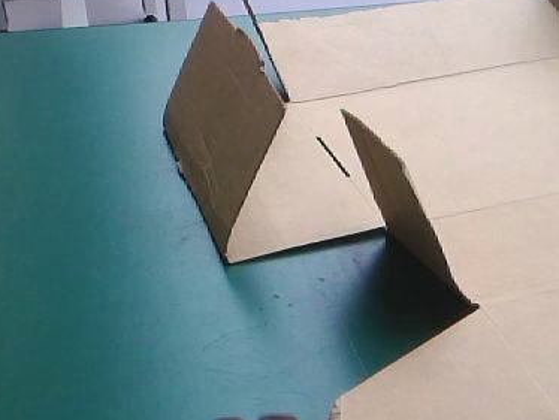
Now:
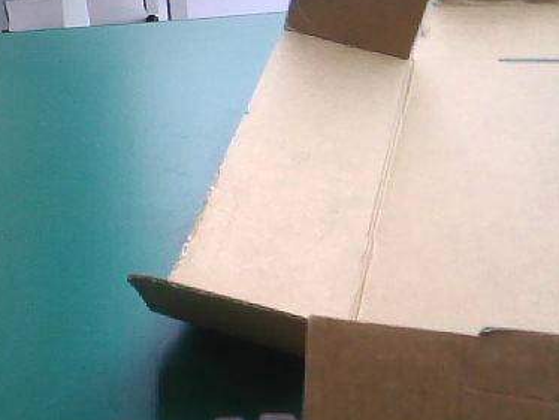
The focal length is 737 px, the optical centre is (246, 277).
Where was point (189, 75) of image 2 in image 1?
hidden
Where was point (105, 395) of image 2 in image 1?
[105, 393]
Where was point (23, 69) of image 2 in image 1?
[22, 68]
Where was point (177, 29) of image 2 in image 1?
[176, 28]
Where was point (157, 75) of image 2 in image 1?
[157, 74]
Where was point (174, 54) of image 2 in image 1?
[173, 53]
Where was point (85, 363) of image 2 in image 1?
[85, 362]
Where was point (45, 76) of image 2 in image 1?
[44, 76]
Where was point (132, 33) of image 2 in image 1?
[131, 32]
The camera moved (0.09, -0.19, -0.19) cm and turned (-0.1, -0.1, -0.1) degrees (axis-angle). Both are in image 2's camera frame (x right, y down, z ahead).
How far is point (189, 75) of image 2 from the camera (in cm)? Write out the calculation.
Match in image 1: hidden, so can't triangulate
Depth ≈ 63.3 cm
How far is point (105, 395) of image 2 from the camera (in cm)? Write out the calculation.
Match in image 1: (105, 393)
Lens distortion: small
Without the rotation = (105, 393) rotated by (0.1, 0.1, 0.1) degrees = (106, 391)
Parallax in y = 391 - 395 = -4 px, too small to triangulate
Depth ≈ 35.8 cm
